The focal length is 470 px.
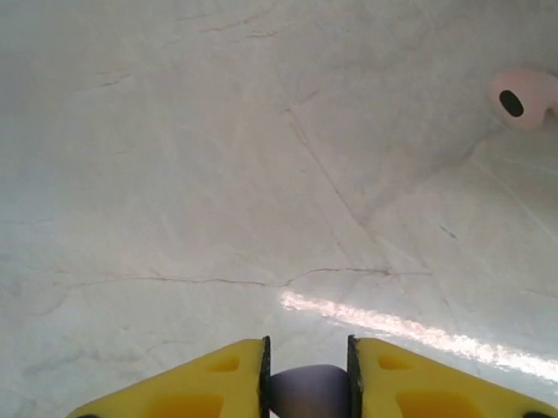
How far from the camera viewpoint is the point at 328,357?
0.531ft

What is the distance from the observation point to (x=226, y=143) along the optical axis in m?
0.162

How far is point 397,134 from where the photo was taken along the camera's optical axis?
0.130 meters

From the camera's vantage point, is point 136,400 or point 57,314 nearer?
point 136,400

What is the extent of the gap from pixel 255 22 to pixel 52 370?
0.710 feet

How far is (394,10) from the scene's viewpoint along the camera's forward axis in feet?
0.401

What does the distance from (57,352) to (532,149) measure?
24.3cm

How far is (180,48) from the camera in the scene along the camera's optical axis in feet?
0.533

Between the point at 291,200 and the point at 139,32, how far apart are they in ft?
0.274

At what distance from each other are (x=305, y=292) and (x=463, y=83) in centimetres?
8.4

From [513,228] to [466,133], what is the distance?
28mm

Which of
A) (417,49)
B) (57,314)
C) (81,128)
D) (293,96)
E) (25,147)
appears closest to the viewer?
(417,49)

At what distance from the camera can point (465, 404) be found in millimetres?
68

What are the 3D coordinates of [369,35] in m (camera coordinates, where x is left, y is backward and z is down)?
(-0.025, -0.127, -0.048)

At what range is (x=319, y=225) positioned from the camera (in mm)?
151

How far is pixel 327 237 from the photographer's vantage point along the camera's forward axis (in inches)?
5.92

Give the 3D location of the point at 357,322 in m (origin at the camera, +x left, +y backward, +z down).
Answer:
(-0.025, -0.153, 0.037)

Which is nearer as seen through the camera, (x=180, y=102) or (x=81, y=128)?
(x=180, y=102)

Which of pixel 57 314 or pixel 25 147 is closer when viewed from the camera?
pixel 25 147

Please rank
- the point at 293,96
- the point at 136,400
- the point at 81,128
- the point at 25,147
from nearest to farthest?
the point at 136,400 < the point at 293,96 < the point at 81,128 < the point at 25,147

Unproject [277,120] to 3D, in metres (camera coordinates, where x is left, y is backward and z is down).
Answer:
(0.000, -0.149, -0.028)

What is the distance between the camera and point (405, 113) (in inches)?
5.03
